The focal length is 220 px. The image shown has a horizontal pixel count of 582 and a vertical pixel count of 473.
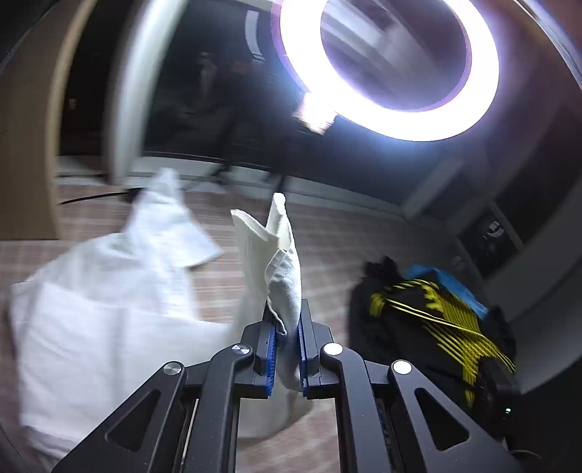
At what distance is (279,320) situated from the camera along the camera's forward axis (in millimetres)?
96

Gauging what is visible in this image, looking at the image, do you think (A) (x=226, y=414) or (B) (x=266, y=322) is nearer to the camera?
(A) (x=226, y=414)

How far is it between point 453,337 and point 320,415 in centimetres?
22.8

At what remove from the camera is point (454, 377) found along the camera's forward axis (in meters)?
0.211

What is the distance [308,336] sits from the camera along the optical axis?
0.086m

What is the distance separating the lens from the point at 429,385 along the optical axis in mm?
49

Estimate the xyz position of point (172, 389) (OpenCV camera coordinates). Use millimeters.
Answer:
(-36, 44, 50)

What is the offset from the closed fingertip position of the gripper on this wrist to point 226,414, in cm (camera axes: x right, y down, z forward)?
(-1.6, 0.9, -8.6)

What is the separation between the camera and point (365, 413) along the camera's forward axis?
4.2cm

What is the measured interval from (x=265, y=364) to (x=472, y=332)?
34.8 cm

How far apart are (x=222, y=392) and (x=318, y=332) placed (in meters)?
0.051

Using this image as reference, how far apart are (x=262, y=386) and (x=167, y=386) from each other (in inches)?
1.21

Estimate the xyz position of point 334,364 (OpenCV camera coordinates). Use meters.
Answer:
(0.015, 0.041, 0.068)

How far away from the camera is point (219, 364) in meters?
0.065

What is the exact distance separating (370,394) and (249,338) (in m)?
0.053

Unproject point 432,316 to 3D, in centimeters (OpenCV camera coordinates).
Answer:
(22.5, 11.2, 28.8)

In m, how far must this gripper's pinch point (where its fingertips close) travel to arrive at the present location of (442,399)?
0.100

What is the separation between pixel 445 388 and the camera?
0.205 m

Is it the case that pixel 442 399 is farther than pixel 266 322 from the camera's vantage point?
No

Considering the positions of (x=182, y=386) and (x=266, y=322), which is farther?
(x=266, y=322)

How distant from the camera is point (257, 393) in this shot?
0.063m

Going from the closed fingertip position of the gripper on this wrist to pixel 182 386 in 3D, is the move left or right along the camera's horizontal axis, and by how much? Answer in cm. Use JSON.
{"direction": "left", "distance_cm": 3.4}

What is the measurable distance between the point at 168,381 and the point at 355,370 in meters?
0.061

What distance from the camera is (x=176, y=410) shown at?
4.7 centimetres
